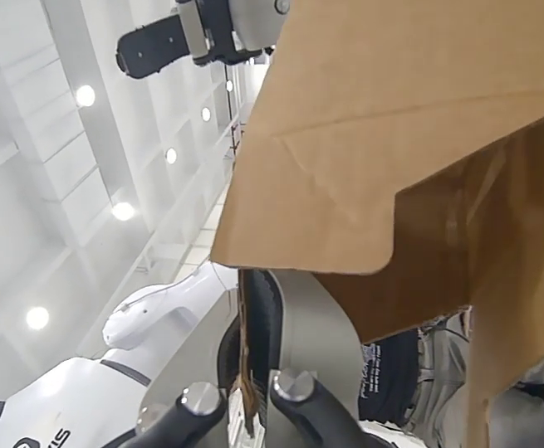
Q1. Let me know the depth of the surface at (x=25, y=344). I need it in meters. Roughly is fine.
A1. 4.05 m

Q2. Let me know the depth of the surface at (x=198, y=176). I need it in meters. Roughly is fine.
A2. 6.79 m

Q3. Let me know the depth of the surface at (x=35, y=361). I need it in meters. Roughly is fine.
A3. 4.13 m

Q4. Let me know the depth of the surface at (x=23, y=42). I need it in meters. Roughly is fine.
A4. 3.99 m

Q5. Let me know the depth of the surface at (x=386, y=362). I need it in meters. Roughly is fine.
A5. 0.84 m

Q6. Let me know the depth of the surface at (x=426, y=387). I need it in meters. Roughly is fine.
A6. 0.82 m

